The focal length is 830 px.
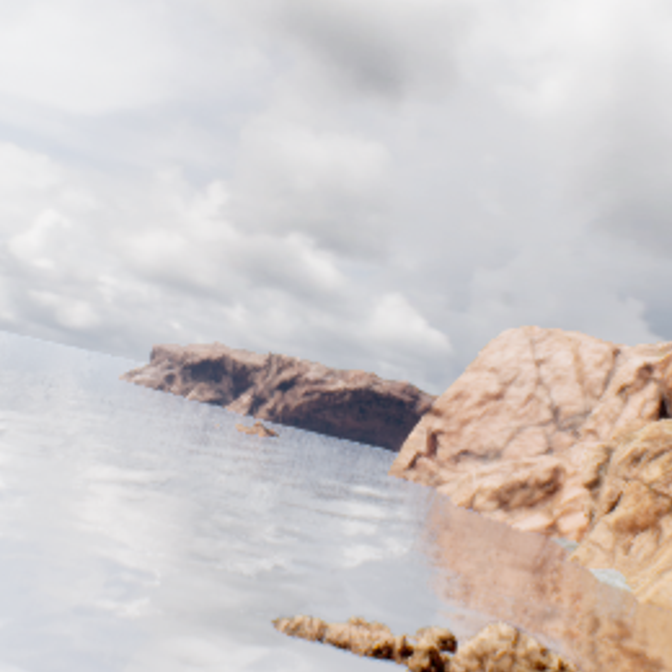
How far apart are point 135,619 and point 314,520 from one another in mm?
35409

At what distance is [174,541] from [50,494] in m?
10.3

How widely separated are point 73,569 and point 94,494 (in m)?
19.3

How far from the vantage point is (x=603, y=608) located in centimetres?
6230

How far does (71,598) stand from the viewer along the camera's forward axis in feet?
116

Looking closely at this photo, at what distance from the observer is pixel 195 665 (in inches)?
1239

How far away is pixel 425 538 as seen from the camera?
74.4 metres

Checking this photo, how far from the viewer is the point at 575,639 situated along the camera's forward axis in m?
50.8

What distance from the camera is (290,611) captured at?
41800 millimetres

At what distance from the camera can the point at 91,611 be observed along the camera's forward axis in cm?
3431

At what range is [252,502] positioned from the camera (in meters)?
71.3

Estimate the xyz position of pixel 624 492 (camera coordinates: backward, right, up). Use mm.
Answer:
(-82579, 26351, -13907)

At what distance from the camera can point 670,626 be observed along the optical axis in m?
62.0

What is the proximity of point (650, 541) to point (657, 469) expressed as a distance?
7016 mm

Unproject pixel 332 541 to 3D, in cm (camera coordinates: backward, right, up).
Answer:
(-6260, -71, -1442)

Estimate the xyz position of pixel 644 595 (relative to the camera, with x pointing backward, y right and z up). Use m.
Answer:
(-69.51, 23.35, -19.43)

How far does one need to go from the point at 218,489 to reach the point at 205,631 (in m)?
38.7
